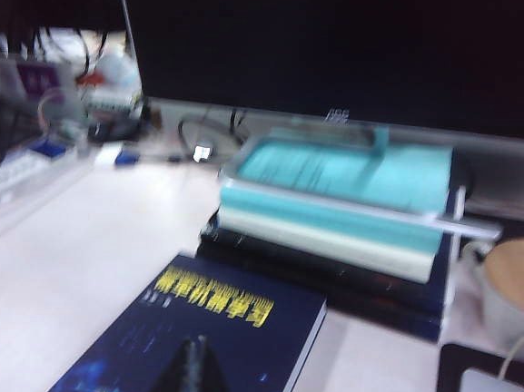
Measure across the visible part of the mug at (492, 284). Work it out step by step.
Physical span ≈ 9.1 cm
Endpoints: (492, 245), (492, 337)
Apparent span = 337 - 245 = 92 px
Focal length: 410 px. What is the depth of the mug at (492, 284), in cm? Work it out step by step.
Distance = focal length · physical span / apparent span = 410 · 9.1 / 92 = 40.6 cm
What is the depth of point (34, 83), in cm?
87.9
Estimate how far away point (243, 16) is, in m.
0.446
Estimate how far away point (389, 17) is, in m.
0.391
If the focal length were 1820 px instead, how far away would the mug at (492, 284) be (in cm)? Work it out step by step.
Distance = focal length · physical span / apparent span = 1820 · 9.1 / 92 = 180.0 cm
